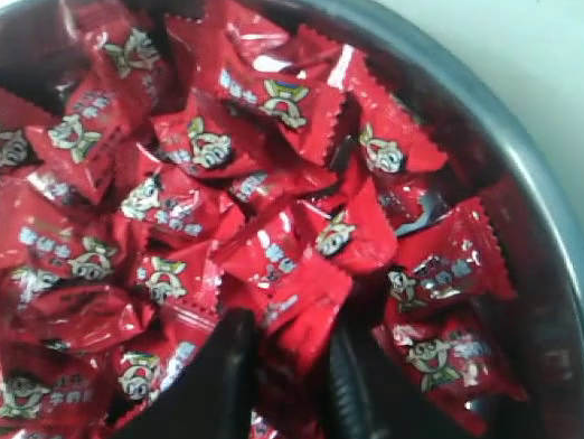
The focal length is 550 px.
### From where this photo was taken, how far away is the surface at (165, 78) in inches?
about 6.0 inches

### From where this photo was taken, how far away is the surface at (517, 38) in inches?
about 6.4 inches

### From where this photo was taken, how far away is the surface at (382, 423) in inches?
about 3.2 inches

